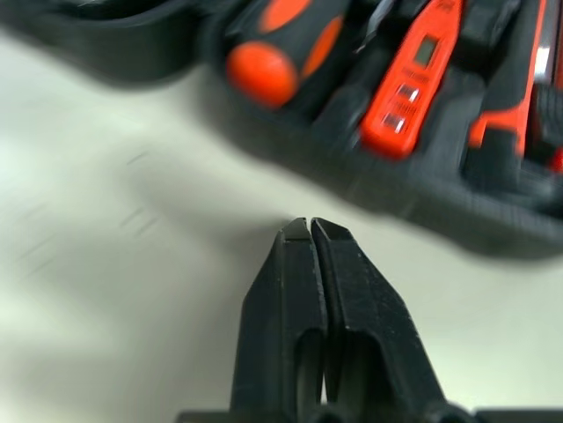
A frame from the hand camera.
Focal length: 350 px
The depth of the orange tester screwdriver at x=408, y=79 is 11.2 cm.
From the viewpoint of this photo, pixel x=266, y=171 is 12.0 cm away.
Looking at pixel x=280, y=75 and pixel x=359, y=31, the one further back is pixel x=359, y=31.
The camera depth at pixel x=483, y=34 is 12.8 cm.
The direct distance between pixel x=483, y=34 and the orange tester screwdriver at x=408, y=79 works out to 4.4 cm.
When pixel x=476, y=55 and pixel x=385, y=167 are compared by distance to the camera, the closer is pixel x=385, y=167.
